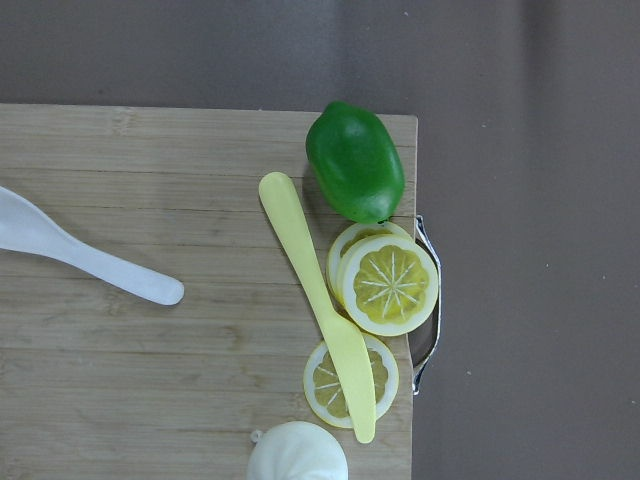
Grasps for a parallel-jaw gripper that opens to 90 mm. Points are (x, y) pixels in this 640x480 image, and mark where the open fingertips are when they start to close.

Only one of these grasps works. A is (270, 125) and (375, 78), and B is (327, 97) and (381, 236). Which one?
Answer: B

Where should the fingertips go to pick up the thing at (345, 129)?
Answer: [[299, 190], [405, 145]]

